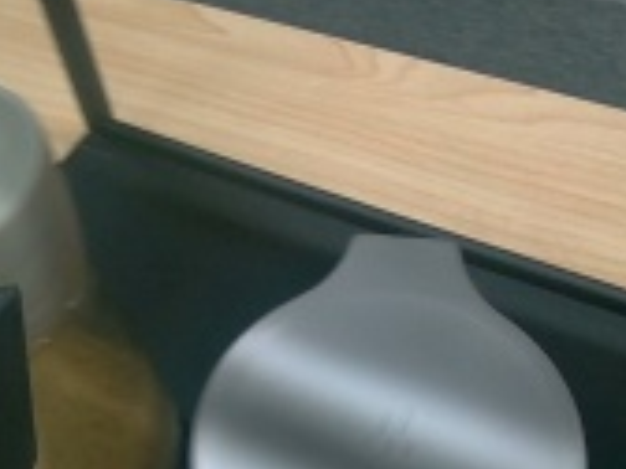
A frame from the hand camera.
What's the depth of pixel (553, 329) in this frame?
~32.0cm
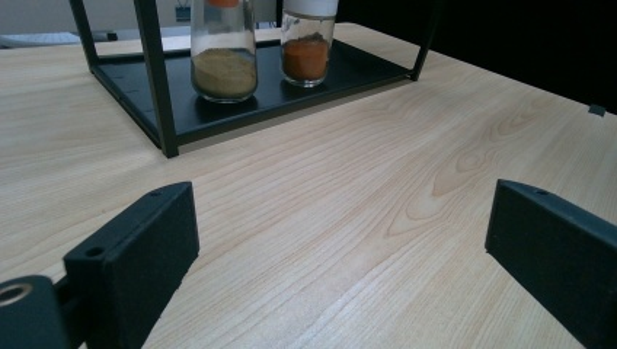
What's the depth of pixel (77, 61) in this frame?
~43.9cm
